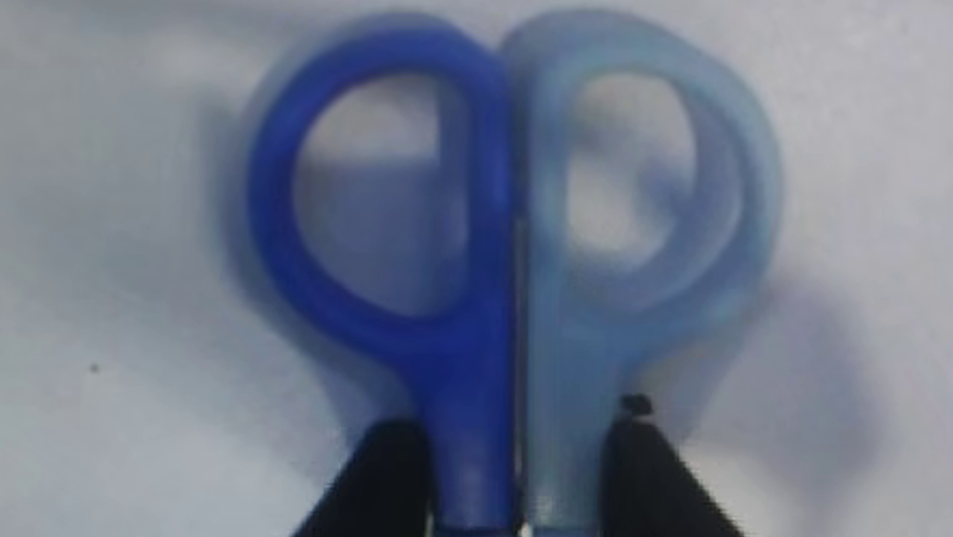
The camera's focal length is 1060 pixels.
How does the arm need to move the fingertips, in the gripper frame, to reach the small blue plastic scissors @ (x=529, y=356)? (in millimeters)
Head 1 mm to the right, 20 mm up and 3 mm back.
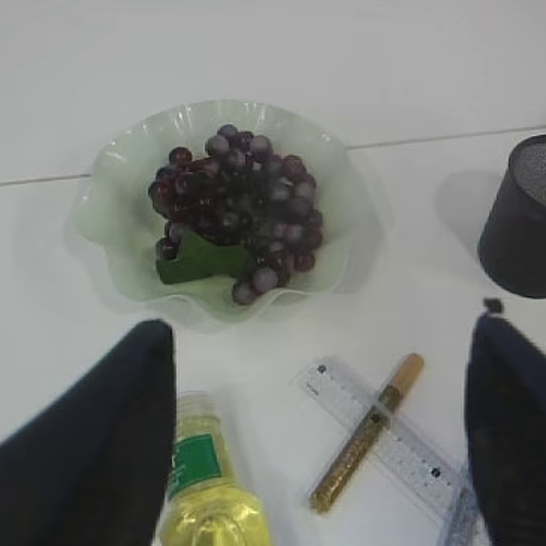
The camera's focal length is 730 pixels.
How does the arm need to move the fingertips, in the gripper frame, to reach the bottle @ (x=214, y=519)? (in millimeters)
Head 55 mm to the left, 253 mm down and 213 mm forward.
